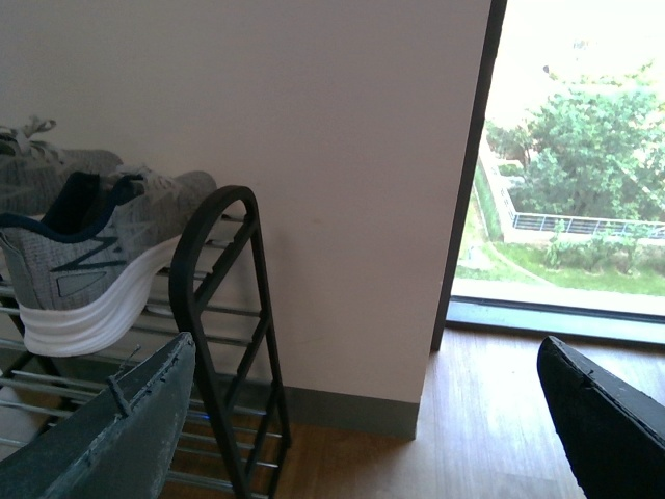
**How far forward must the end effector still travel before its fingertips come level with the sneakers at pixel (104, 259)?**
19.6 cm

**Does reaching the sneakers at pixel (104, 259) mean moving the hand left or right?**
left

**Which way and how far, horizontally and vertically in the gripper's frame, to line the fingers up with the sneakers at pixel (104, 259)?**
left: 18.4 cm; down: 9.2 cm

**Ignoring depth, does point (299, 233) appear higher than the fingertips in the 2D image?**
yes

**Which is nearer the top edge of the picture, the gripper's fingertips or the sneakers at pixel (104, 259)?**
the sneakers at pixel (104, 259)

